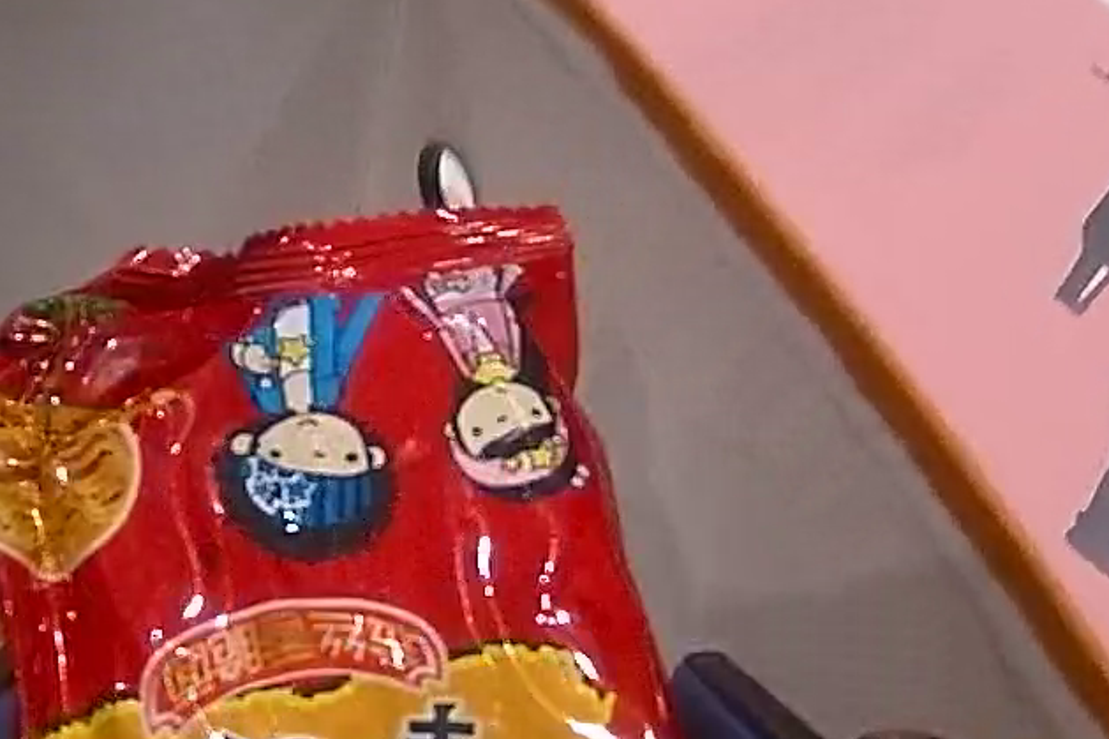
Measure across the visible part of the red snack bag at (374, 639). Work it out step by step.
Real size: about 5.7 cm
Edge pixels: (14, 665), (644, 621)
Size in the image = sqrt((644 - 14)^2 + (665 - 621)^2) = 632 px
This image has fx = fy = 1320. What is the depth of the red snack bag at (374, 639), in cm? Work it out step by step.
Distance = focal length * real size / size in the image = 1320 * 5.7 / 632 = 11.9 cm
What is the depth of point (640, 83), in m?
0.194
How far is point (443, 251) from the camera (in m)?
0.138
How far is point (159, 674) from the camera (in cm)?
11.1
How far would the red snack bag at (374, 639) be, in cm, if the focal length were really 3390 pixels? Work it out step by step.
Distance = focal length * real size / size in the image = 3390 * 5.7 / 632 = 30.6 cm
